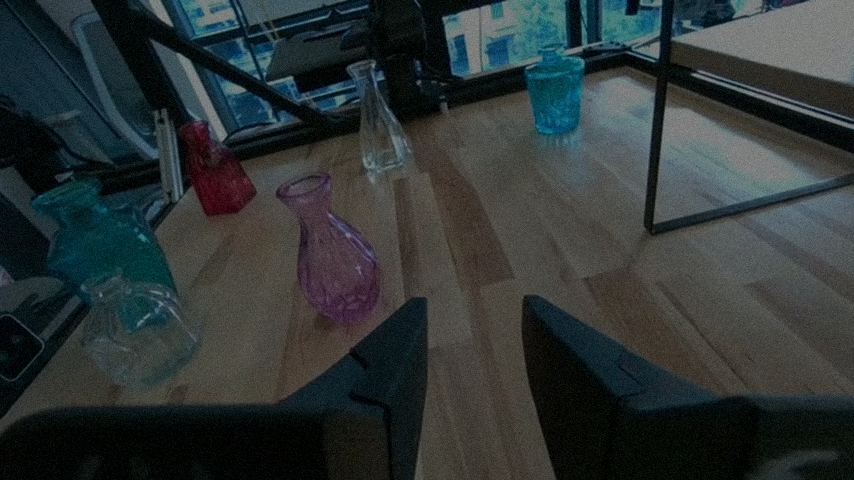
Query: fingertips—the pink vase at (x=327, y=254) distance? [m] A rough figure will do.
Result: approx. 0.21 m
